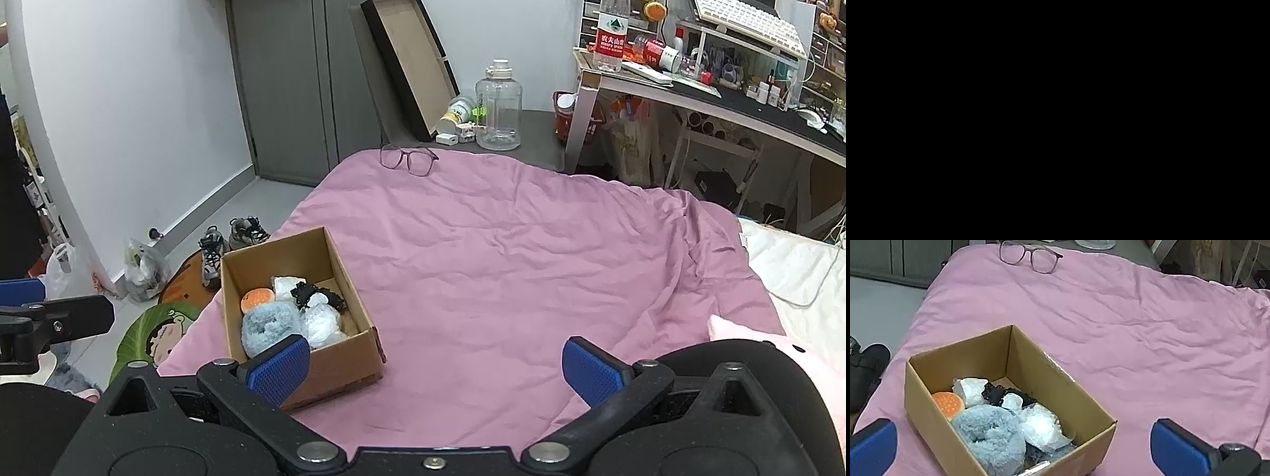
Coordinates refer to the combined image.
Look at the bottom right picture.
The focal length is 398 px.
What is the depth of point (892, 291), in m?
1.573
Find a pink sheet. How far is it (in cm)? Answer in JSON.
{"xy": [1162, 334], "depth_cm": 70.0}
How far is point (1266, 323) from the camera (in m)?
0.752
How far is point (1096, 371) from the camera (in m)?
0.607
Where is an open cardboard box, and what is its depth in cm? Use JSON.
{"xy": [1056, 467], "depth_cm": 36.5}
